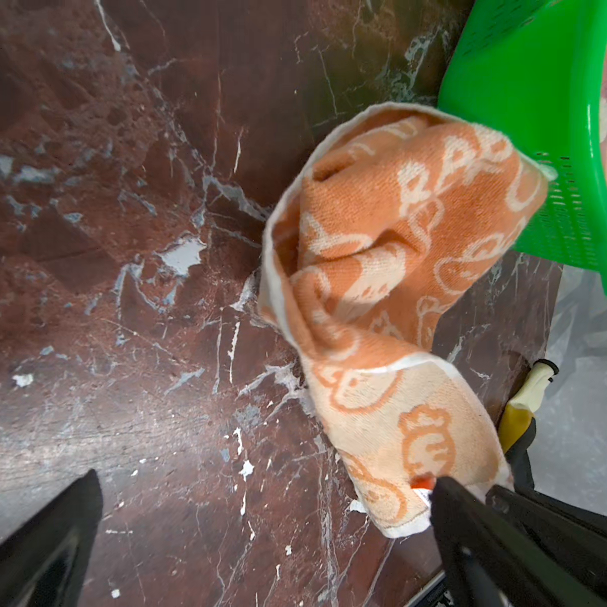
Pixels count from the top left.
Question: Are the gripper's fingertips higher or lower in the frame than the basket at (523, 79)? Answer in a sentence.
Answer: In the frame, the gripper's fingertips appear lower than the basket at (523, 79).

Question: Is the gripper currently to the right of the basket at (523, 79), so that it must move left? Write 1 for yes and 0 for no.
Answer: 0

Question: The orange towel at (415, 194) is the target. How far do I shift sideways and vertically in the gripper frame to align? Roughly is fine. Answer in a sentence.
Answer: It's 0.07 m right and 0.06 m up in the gripper's frame.

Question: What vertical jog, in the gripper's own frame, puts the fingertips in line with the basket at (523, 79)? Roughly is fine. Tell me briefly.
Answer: Move 0.11 m up.

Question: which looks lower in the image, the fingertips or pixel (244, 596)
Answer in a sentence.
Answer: Pixel (244, 596) is lower in the image.

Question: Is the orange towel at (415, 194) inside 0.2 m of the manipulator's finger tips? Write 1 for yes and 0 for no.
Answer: 1

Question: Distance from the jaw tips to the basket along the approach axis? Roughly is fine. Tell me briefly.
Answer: About 0.16 m.

